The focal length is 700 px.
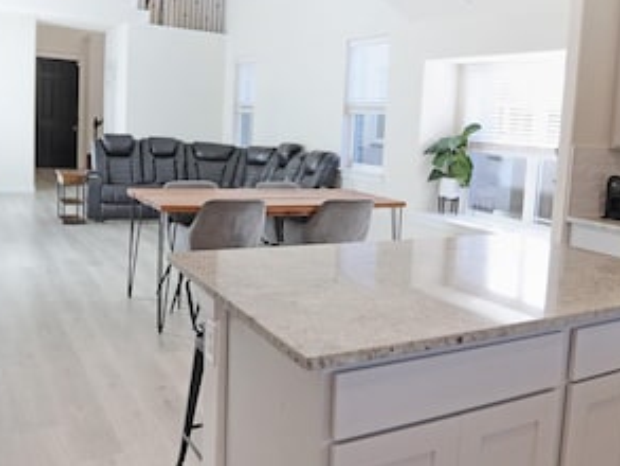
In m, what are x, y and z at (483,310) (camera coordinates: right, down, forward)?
(0.46, 0.20, 1.80)

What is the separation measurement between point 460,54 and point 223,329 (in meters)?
4.18

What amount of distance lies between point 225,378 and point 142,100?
8846mm

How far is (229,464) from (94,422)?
130 centimetres

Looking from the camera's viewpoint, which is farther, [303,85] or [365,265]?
[303,85]

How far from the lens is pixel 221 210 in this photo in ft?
13.4

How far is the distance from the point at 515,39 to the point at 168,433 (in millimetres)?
3587

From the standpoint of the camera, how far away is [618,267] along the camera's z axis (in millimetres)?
2414

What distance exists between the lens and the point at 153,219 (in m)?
8.89

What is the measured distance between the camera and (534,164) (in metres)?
5.12

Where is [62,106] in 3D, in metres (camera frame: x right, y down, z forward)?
(-4.54, -2.37, 13.87)

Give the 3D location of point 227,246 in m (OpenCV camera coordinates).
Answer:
(-0.46, 0.08, 4.19)

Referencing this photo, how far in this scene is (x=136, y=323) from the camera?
15.2 feet

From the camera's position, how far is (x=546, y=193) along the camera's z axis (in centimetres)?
507

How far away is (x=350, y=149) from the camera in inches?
298

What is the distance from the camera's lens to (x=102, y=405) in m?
3.36

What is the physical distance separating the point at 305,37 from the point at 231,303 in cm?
691

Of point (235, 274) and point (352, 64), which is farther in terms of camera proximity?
point (352, 64)

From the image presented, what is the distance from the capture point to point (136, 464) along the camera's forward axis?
282cm

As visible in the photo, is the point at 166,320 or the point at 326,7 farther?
the point at 326,7

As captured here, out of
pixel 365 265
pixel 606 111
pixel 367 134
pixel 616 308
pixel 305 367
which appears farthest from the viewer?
pixel 367 134

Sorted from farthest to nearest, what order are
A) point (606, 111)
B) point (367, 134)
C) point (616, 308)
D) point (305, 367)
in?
point (367, 134) > point (606, 111) > point (616, 308) > point (305, 367)

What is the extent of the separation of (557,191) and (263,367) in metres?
2.74
